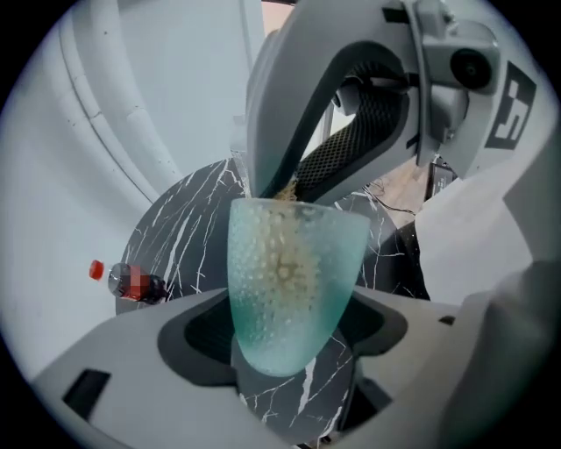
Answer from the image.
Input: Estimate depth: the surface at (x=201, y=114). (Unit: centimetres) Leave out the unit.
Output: 45.5
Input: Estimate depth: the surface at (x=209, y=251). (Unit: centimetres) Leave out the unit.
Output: 26.5
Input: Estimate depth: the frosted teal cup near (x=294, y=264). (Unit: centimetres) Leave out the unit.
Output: 6.2
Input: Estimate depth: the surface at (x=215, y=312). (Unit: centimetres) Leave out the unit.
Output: 7.1
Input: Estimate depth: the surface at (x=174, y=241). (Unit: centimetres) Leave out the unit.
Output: 28.2
